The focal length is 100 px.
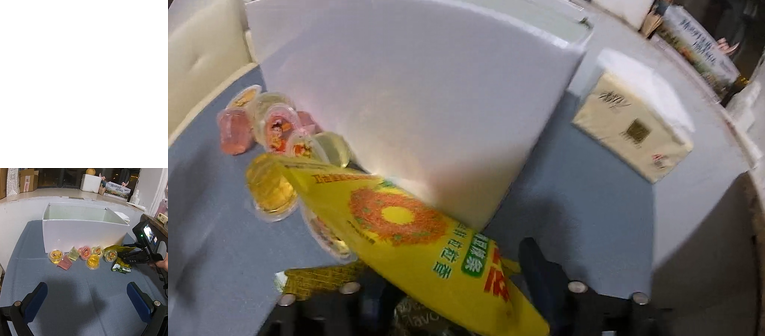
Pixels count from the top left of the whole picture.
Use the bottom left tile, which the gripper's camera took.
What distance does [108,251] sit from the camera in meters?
0.32

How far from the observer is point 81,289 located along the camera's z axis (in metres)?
0.24

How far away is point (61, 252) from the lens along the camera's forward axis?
282 mm

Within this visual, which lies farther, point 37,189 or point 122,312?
point 37,189

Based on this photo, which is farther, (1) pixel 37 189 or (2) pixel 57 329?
(1) pixel 37 189

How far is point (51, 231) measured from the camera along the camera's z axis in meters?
0.26

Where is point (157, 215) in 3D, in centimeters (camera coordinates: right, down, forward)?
(68.9, -35.2, 67.1)

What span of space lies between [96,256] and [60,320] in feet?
0.69

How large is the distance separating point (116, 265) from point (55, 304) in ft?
0.69

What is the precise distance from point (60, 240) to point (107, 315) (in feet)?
0.81

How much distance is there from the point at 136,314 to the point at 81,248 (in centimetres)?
25.5

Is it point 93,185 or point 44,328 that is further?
point 93,185

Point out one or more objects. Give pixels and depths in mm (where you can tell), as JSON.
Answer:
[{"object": "round fruit", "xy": [90, 171]}, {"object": "dark window", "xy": [74, 169]}, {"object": "cloth-covered table", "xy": [74, 295], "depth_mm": 219}, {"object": "white foam box", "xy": [90, 183], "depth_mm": 740}, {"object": "dotted paper bag", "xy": [13, 174]}]

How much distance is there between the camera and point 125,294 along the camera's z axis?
239 mm

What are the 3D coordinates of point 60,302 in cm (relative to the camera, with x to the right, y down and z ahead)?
(-5.5, 11.6, 20.0)

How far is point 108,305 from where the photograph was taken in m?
0.21

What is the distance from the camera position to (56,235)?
0.27m

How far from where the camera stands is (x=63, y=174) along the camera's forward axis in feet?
2.43
